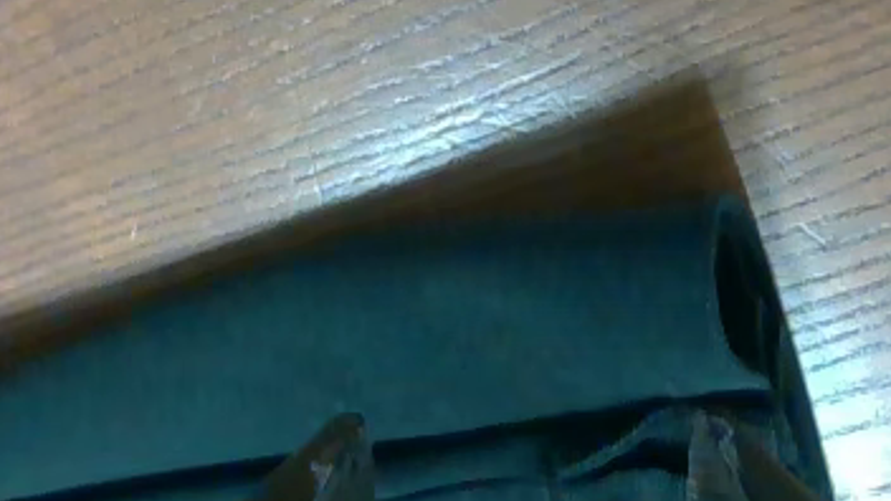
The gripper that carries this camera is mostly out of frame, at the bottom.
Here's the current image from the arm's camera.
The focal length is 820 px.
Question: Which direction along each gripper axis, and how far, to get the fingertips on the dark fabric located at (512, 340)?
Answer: 0.003 m left, 0.025 m down and 0.061 m forward

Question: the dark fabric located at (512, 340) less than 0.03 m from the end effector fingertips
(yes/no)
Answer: no

